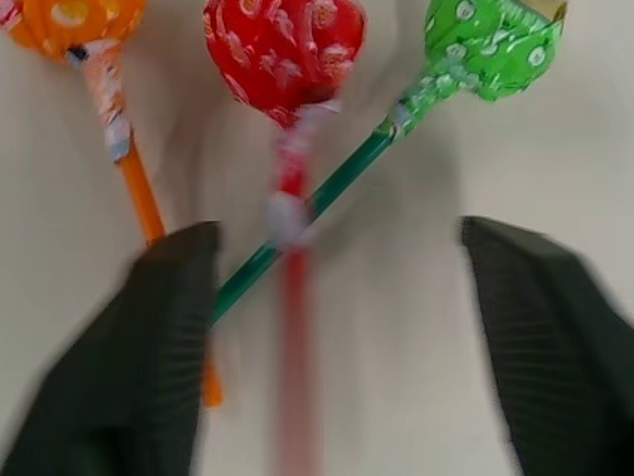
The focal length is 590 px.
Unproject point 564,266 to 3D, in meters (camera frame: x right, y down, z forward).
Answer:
(0.032, 0.004, 0.077)

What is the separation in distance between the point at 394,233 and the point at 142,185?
4.8cm

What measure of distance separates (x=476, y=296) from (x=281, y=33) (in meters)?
0.055

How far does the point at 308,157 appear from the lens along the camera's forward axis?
0.382 ft

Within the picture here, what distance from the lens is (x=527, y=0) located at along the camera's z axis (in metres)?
0.102

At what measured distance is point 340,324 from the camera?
4.42 inches

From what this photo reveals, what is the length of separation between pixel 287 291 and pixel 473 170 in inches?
1.73

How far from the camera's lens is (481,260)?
3.71 inches

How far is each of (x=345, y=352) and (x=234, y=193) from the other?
37 millimetres

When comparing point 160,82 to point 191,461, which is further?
point 160,82

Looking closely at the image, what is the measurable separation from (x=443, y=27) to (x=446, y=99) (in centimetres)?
1.7

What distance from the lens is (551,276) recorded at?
7.5 cm

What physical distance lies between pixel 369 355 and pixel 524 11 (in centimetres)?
6.8

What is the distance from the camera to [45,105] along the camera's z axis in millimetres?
114

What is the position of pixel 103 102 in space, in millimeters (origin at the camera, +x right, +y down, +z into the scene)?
(-39, -25, 106)

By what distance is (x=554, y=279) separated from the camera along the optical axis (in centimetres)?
7.5

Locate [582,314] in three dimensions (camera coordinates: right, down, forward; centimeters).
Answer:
(3.1, 0.9, 7.0)

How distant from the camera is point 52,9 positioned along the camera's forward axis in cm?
10.1

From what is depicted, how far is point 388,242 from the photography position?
11.5 centimetres

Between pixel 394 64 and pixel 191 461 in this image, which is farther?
pixel 394 64
